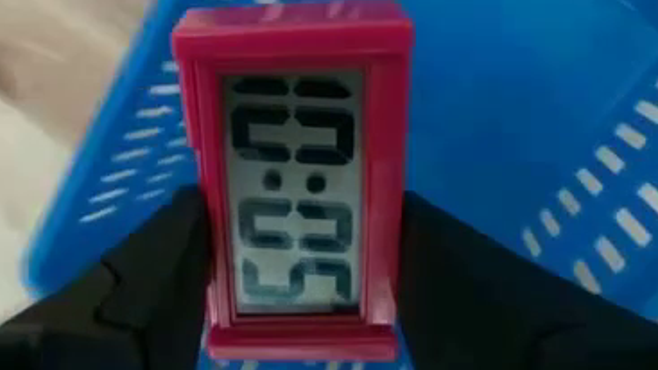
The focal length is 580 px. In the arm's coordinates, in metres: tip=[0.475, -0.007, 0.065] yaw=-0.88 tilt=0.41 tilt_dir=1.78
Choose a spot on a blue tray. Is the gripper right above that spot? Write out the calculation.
Blue tray: at (603, 58)
Going straight down, the gripper lands at: (300, 214)
Gap right in the image: about 0.059 m
Gap up in the image: about 0.026 m
Image right, in the arm's axes = (cos(yaw), sin(yaw)) = (cos(-0.88), sin(-0.88)) = (0.637, -0.771)
Image up, in the arm's axes = (-sin(yaw), cos(yaw)) = (0.771, 0.637)
Move = gap right * image right + gap up * image up = 0.059 * (0.637, -0.771) + 0.026 * (0.771, 0.637) = (0.058, -0.029) m
Target = tip + move = (0.475, -0.007) + (0.058, -0.029) = (0.533, -0.036) m
Distance to move = sqrt(0.058^2 + (-0.029)^2) = 0.065 m
Lined up (within 0.02 m)? 0.065 >= 0.02, so no
